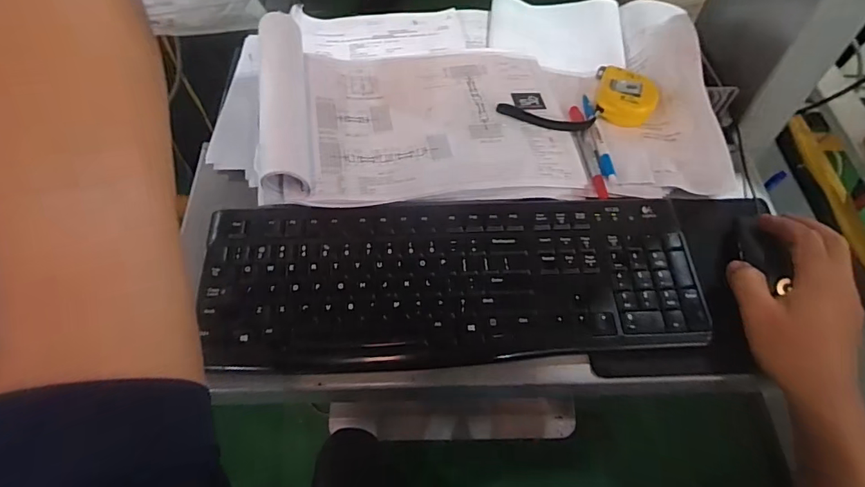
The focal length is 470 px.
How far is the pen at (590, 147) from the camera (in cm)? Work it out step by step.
Opposite edges: (576, 106), (599, 198)
True span parallel to the image plane ≈ 10.1 cm
Apparent span = √((599 - 576)² + (198 - 106)²) = 95 px
Distance from the camera = focal length · true span / apparent span = 470 · 10.1 / 95 = 50.0 cm
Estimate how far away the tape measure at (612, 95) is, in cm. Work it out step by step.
Opposite edges: (496, 107), (660, 93)
True span parallel to the image plane ≈ 18.1 cm
Apparent span = √((660 - 496)² + (107 - 93)²) = 165 px
Distance from the camera = focal length · true span / apparent span = 470 · 18.1 / 165 = 51.6 cm
